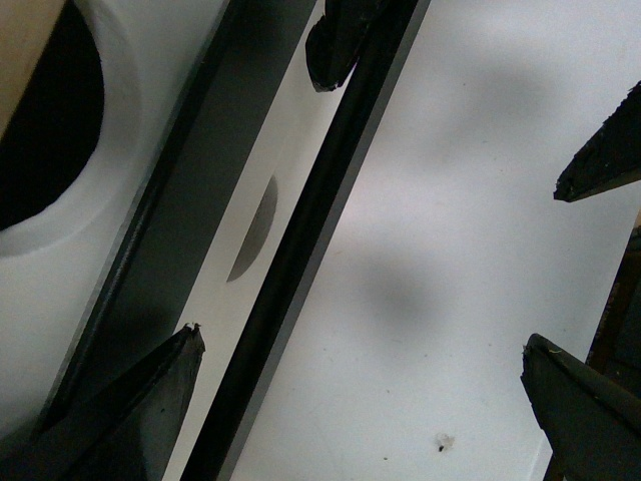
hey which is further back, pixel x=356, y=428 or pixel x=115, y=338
pixel x=356, y=428
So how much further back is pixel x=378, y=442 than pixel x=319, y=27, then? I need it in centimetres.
12.4 centimetres
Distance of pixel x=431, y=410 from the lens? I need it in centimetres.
22.3 centimetres
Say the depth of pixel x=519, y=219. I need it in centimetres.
22.6 centimetres
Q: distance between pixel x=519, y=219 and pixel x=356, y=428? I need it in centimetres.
15.1 centimetres
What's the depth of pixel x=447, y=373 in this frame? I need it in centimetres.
22.4 centimetres
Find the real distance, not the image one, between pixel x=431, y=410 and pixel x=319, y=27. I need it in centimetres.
20.1 centimetres
